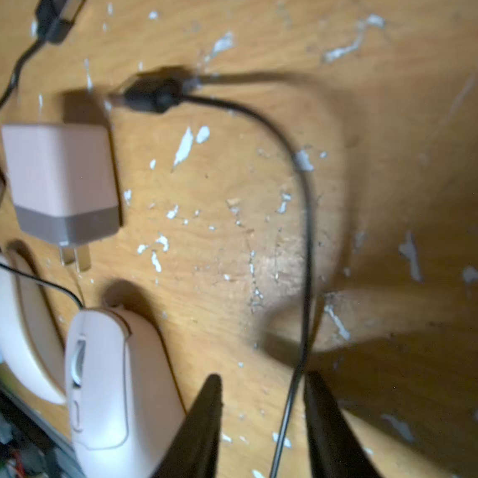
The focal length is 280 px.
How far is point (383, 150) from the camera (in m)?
0.070
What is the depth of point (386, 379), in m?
0.085
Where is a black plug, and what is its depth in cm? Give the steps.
Pixel: (58, 7)
Endpoints: (39, 0), (75, 16)
Size in the image = sqrt((75 - 39)**2 + (16 - 0)**2) = 39 px
Real size ~ 1.6 cm
Depth = focal length * real size / size in the image = 280 * 1.6 / 39 = 11.5 cm
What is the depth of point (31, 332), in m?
0.184
